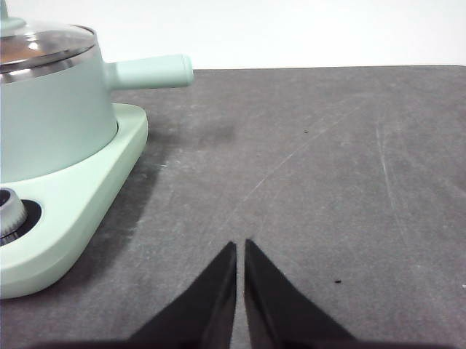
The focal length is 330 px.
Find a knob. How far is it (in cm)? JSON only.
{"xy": [13, 214], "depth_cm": 22.0}
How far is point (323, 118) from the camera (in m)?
0.483
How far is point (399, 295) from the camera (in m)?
0.238
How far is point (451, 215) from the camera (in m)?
0.306
